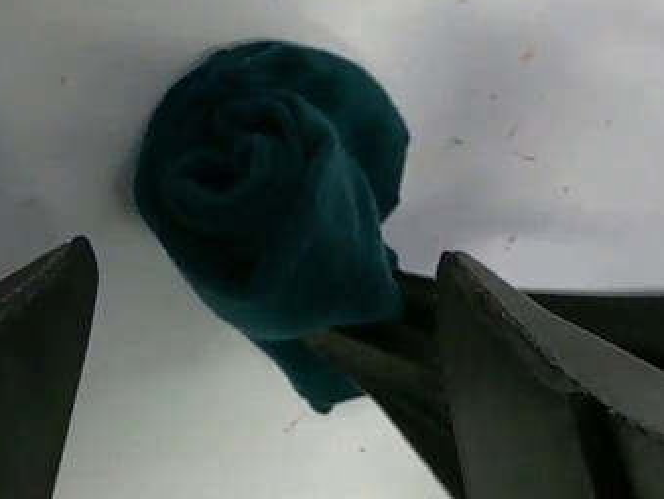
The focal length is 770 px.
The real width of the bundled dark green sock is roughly 70 millimeters.
